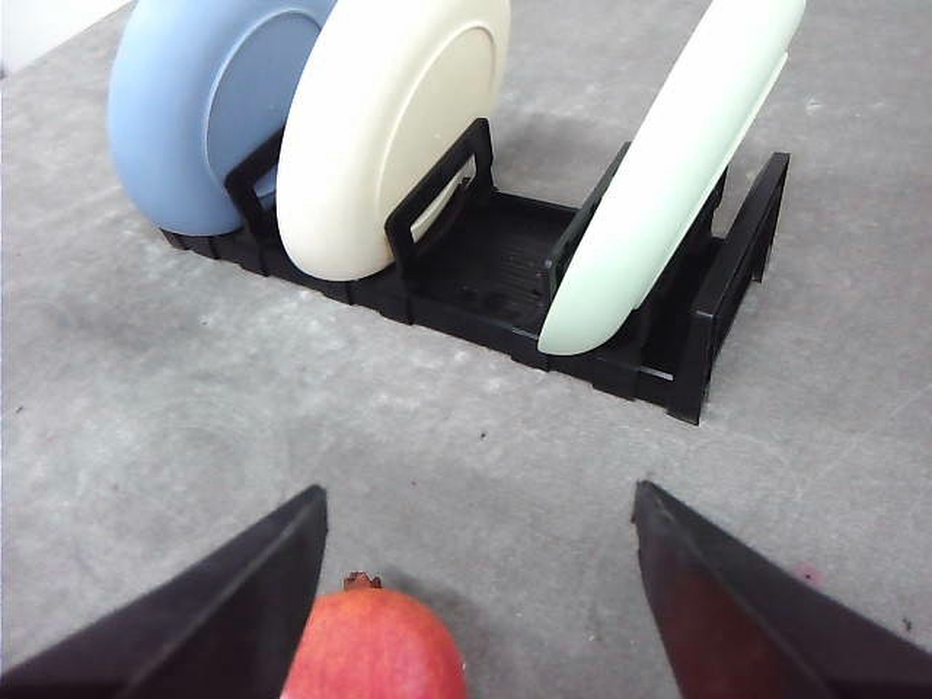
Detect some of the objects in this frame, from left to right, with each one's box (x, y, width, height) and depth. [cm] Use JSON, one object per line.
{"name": "blue plate", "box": [108, 0, 227, 236], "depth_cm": 35.9}
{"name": "black dish rack", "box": [163, 119, 626, 305], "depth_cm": 41.4}
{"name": "cream plate", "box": [277, 0, 233, 281], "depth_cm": 29.6}
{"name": "red pomegranate", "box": [283, 574, 183, 125], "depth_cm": 22.7}

